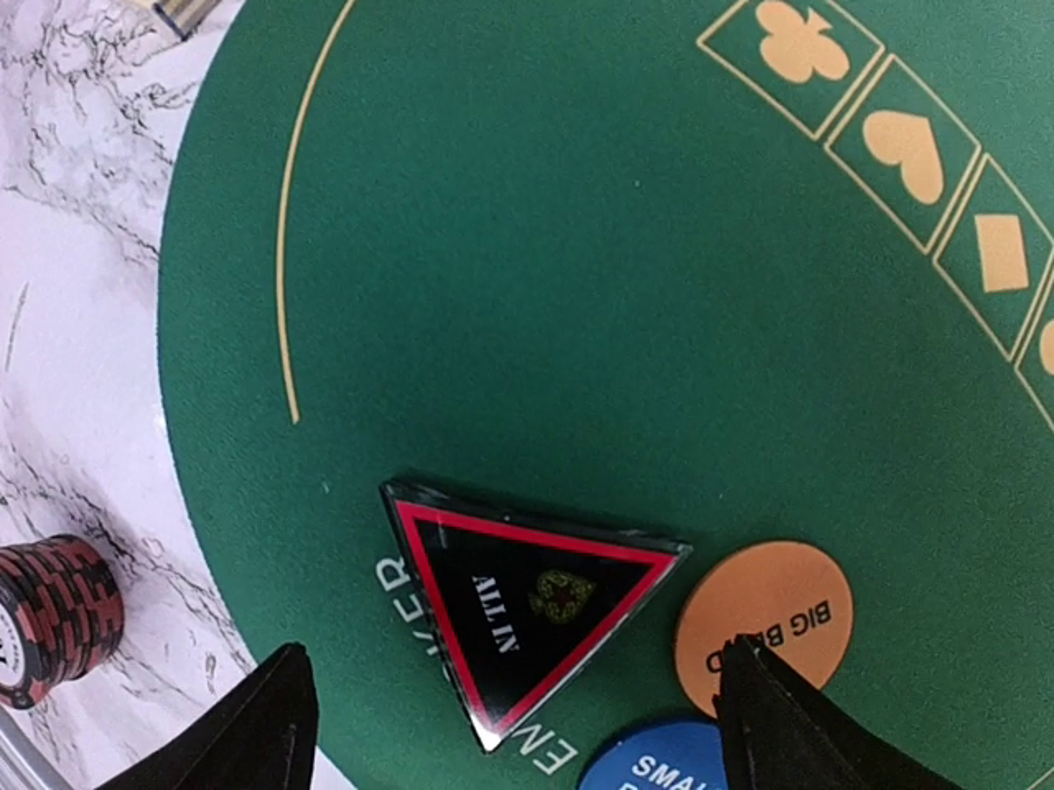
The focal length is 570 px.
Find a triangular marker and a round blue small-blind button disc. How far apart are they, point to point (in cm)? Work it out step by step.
Triangular marker: at (524, 591), depth: about 11.6 cm
Round blue small-blind button disc: at (676, 756), depth: about 12.0 cm
Difference across the image: about 6.3 cm
Depth difference = 12.0 - 11.6 = 0.4 cm
Straight-line distance = sqrt(difference across the image^2 + depth difference^2) = sqrt(6.3^2 + 0.4^2) = 6.3 cm
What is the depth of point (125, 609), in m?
0.128
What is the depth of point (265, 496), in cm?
12.7
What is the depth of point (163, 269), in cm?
13.0
